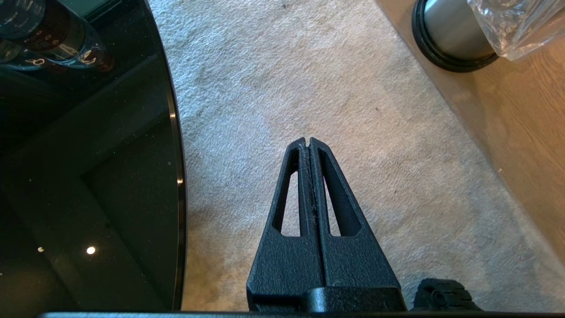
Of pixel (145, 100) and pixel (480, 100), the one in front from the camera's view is pixel (145, 100).
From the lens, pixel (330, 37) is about 67 centimetres away.
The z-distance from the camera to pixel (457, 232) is 65 centimetres.
